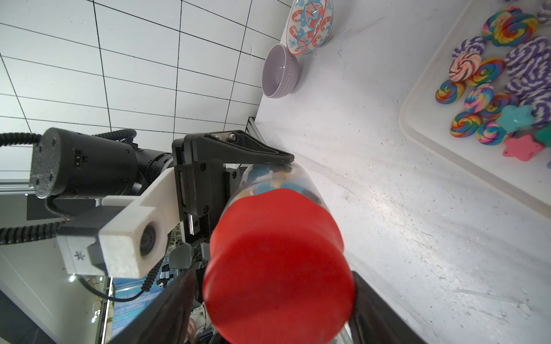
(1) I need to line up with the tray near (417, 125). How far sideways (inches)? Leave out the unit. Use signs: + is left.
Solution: -7.9
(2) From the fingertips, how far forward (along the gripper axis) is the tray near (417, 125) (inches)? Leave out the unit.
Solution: 7.8
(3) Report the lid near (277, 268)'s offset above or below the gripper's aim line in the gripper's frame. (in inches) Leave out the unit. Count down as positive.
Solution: -0.9
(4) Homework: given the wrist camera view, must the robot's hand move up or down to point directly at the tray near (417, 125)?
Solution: up
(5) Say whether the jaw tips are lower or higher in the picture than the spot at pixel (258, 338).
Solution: higher
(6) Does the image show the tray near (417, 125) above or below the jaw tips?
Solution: above
